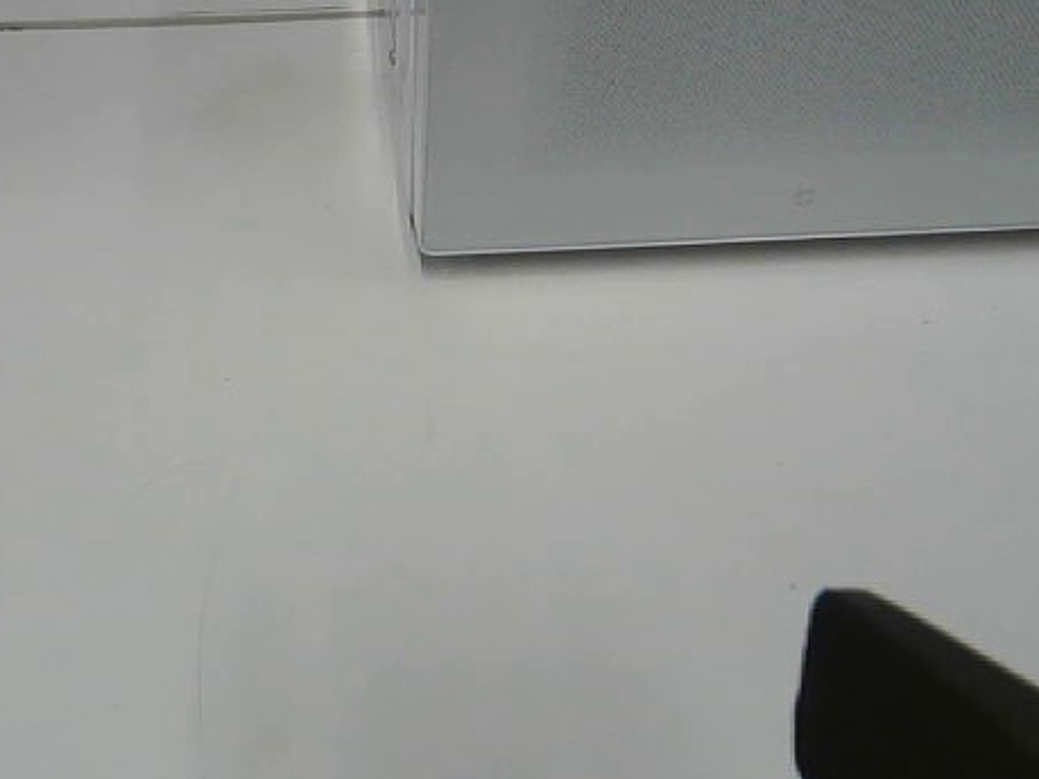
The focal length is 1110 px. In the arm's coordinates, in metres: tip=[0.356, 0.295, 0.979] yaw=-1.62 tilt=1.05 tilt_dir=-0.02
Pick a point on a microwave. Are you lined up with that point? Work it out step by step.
Microwave: at (752, 103)
Where the gripper would land, going straight down: below the image
Offset right in the image: about 0.146 m
Offset up in the image: about 0.320 m
Image right, in the arm's axes = (cos(yaw), sin(yaw)) = (cos(-1.62), sin(-1.62)) = (-0.049, -0.999)
Image up, in the arm's axes = (-sin(yaw), cos(yaw)) = (0.999, -0.049)
Move = offset right * image right + offset up * image up = 0.146 * (-0.049, -0.999) + 0.320 * (0.999, -0.049) = (0.313, -0.162) m
New position = tip + move = (0.356, 0.295) + (0.313, -0.162) = (0.669, 0.133) m
Distance to move = sqrt(0.313^2 + (-0.162)^2) = 0.352 m
Lined up (within 0.02 m)? 0.352 >= 0.02, so no
